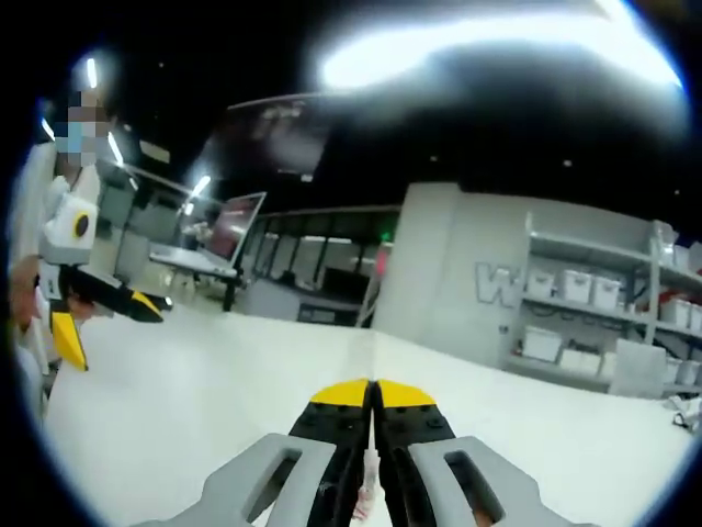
Is the camera more than 1m away from the spot at (x=278, y=347)?
no
What's the depth to the spot at (x=386, y=314)? Answer in metres. Just the number.
2.86
Say how much deeper the spot at (x=346, y=254) sits than the spot at (x=491, y=236). Answer in metres. Just the number.
1.60
In terms of distance from the camera, does the spot at (x=446, y=89) exceed the spot at (x=293, y=101)?
yes
Judging from the image, how far is the spot at (x=278, y=347) from the spot at (x=491, y=236)? Answer in metres. Just the number.
2.82
How far from the camera would you say the spot at (x=535, y=237) is? Answer in metres. Just the number.
1.72
